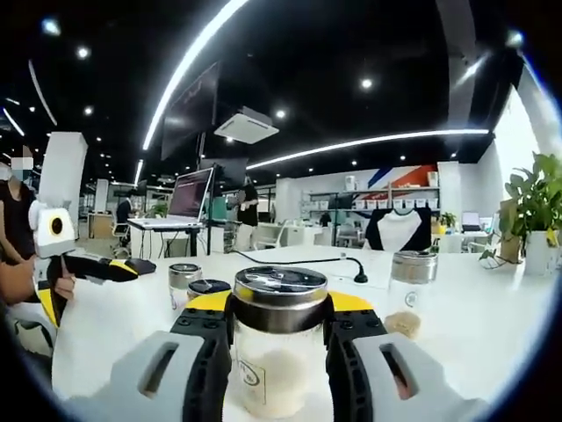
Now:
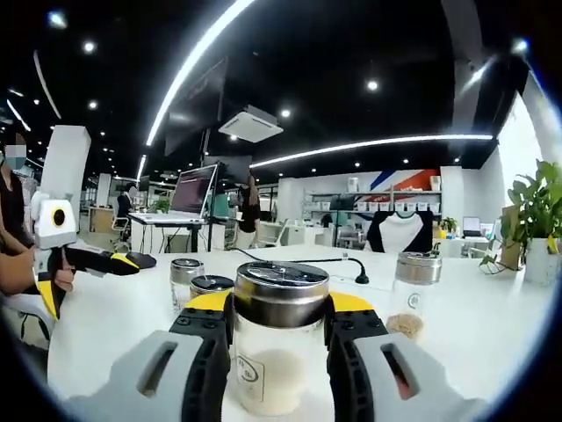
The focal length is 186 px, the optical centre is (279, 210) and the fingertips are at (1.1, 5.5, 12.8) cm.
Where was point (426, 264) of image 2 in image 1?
[422, 263]
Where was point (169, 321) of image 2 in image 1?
[170, 323]
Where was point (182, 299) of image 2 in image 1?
[180, 304]
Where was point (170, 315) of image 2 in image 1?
[170, 319]
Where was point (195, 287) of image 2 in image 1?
[193, 291]
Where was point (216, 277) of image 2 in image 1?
[214, 281]
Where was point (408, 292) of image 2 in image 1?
[405, 291]
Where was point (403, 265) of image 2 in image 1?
[398, 264]
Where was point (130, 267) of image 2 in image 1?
[128, 274]
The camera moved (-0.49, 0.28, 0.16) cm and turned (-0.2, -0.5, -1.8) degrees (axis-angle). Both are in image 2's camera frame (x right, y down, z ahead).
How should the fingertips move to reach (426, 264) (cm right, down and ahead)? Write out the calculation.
Match in image 1: (422, 263)
Lens distortion: too large to triangulate
Estimated depth ≈ 12.8 cm
Right of the camera ≈ 13.9 cm
Down from the camera ≈ 5.0 cm
From the fingertips = (right, down, depth) - fingertips = (13.9, 5.0, 12.8) - (1.1, 5.5, 12.8) = (12.8, -0.5, 0.0) cm
Between the fingers? no
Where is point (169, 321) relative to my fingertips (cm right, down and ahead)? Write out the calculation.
Match in image 1: (170, 323)
Lens distortion: too large to triangulate
Estimated depth ≈ 18.8 cm
Right of the camera ≈ -15.0 cm
Down from the camera ≈ 15.2 cm
From the fingertips = (right, down, depth) - fingertips = (-15.0, 15.2, 18.8) - (1.1, 5.5, 12.8) = (-16.1, 9.7, 6.0) cm
Between the fingers? no
